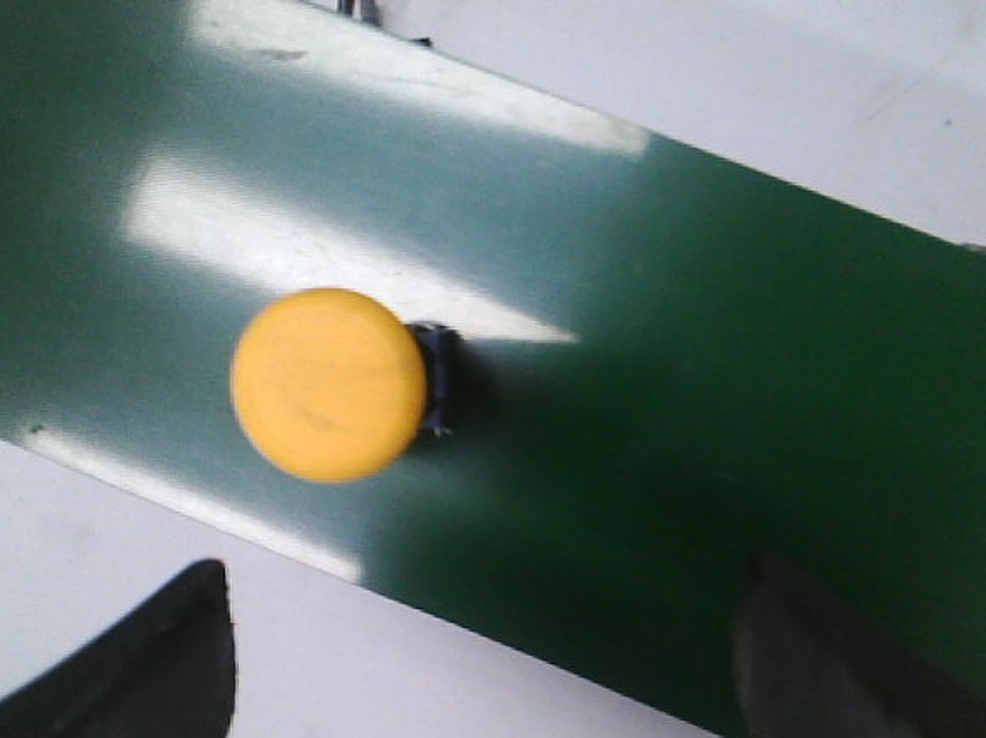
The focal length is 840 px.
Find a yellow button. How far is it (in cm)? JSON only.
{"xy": [328, 373], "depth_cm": 15.1}
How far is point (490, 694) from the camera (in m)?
0.310
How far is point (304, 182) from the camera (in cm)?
23.8
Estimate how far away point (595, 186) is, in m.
0.233
